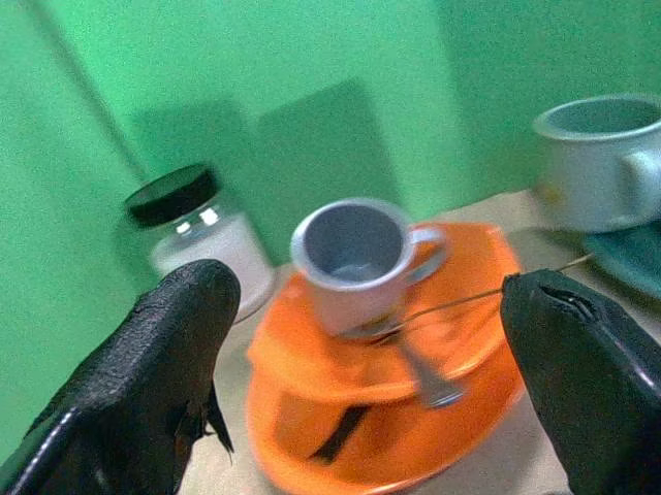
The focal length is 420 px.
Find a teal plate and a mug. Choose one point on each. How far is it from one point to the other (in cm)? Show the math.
Teal plate: pixel (627, 253), depth: about 29.2 cm
Mug: pixel (354, 246), depth: about 33.3 cm
Difference in the image plane: about 18.8 cm
Depth difference = 33.3 - 29.2 = 4.1 cm
Straight-line distance = sqrt(difference in the image plane^2 + depth difference^2) = sqrt(18.8^2 + 4.1^2) = 19.2 cm
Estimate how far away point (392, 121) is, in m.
0.426
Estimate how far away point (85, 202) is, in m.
0.401
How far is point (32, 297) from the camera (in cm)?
33.5
